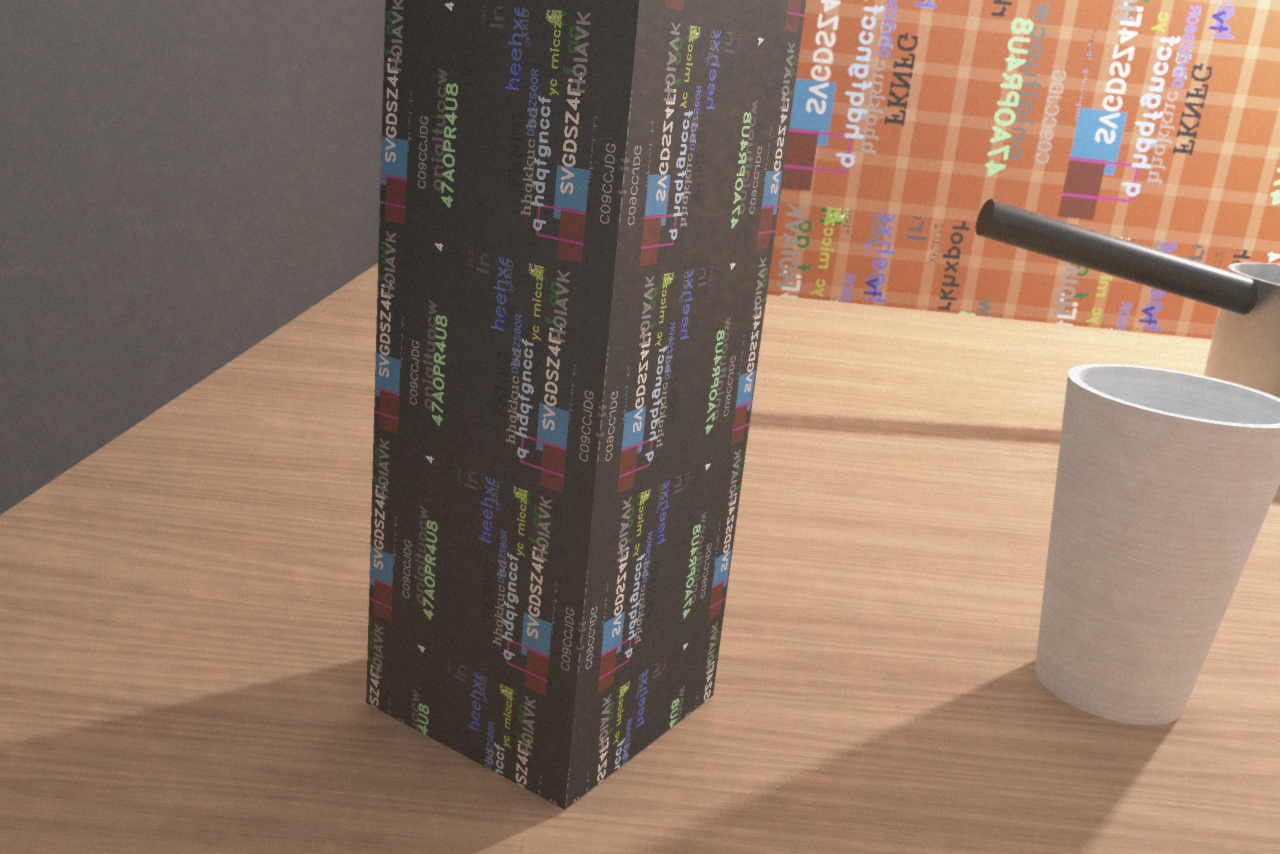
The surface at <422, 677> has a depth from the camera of 297 mm.
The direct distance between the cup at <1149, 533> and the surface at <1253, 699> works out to 92 mm.
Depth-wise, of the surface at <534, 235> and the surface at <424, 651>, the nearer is the surface at <534, 235>.
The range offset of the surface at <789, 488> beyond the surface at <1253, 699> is 148 mm.
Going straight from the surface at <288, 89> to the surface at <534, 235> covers 494 mm.
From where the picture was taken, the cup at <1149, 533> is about 321 mm away.
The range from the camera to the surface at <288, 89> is 673 mm.
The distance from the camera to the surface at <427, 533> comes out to 284 mm.
